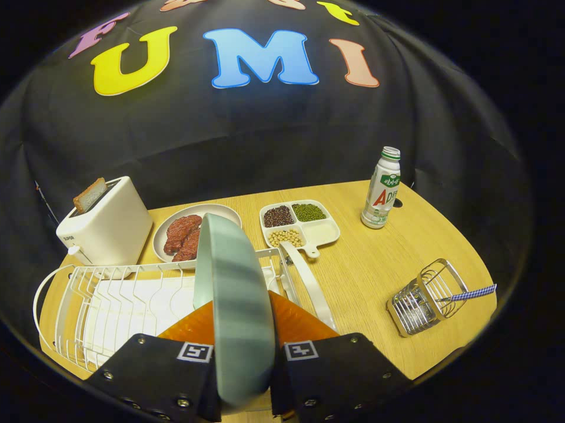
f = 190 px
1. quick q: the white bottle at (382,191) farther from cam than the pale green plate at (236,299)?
Yes.
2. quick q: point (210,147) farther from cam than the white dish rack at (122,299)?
Yes.
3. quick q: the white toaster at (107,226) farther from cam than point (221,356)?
Yes.
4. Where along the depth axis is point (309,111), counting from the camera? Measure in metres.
The camera is 0.569 m from point (309,111).
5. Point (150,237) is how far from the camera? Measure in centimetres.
I'd say 38.4 cm.
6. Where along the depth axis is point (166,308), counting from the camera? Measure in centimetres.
Close to 22.4 cm.
